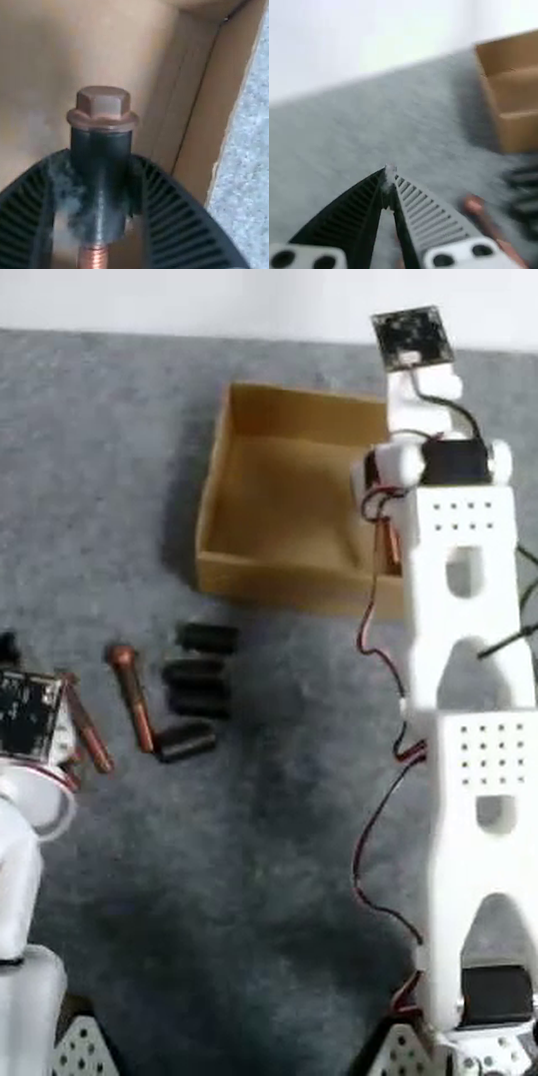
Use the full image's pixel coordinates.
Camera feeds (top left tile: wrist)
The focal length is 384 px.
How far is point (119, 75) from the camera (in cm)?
18.5
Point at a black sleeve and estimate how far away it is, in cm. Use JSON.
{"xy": [97, 201], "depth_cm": 10.8}
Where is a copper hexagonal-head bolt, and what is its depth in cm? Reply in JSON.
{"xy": [103, 109], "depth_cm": 10.9}
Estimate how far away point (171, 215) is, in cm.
9.7
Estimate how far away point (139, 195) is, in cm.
10.9
